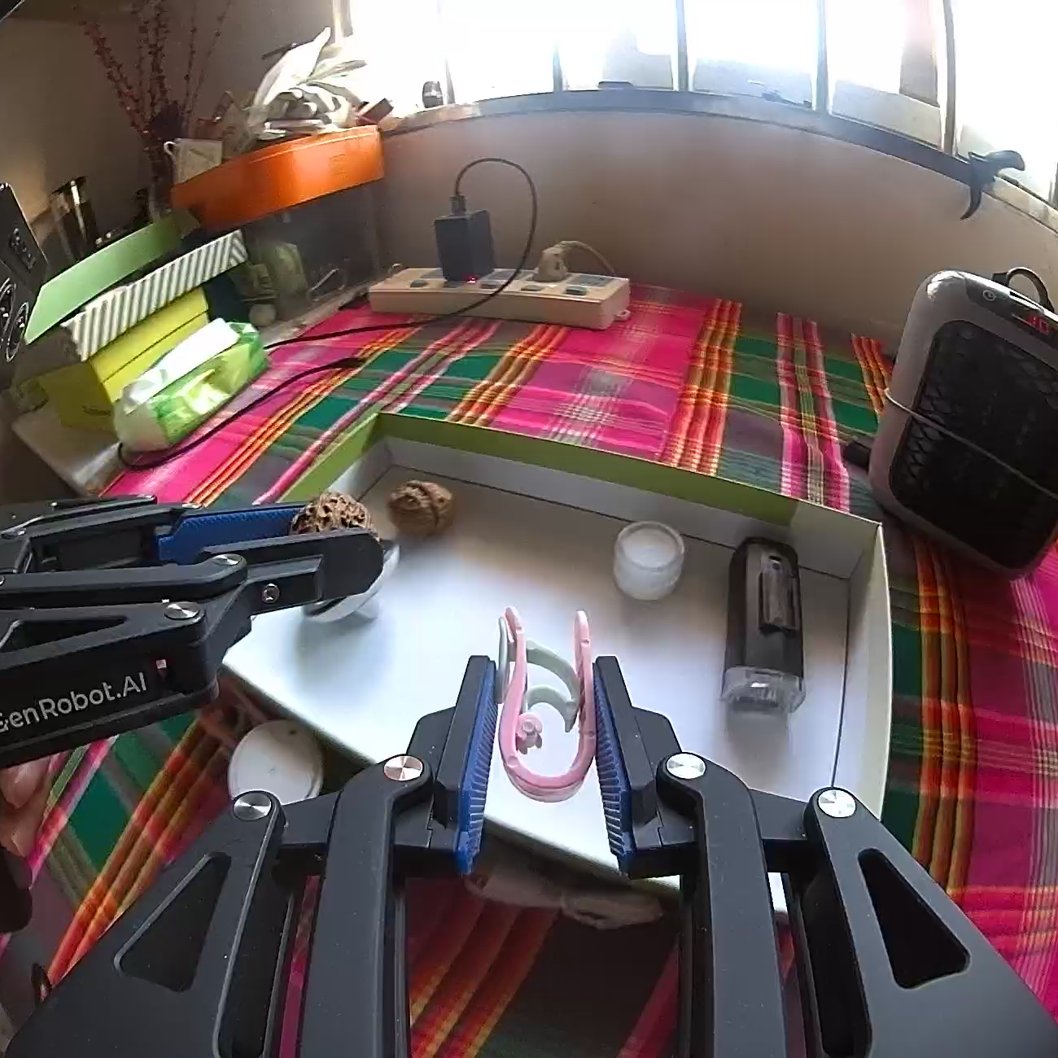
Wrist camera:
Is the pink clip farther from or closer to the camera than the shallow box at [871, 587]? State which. closer
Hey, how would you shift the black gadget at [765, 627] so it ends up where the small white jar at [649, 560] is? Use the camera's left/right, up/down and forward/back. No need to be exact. 3 centimetres to the left, then 2 centimetres up, then 3 centimetres forward
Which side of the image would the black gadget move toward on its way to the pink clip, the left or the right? left
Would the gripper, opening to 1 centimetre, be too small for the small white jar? yes
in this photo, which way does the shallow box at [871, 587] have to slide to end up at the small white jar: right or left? left
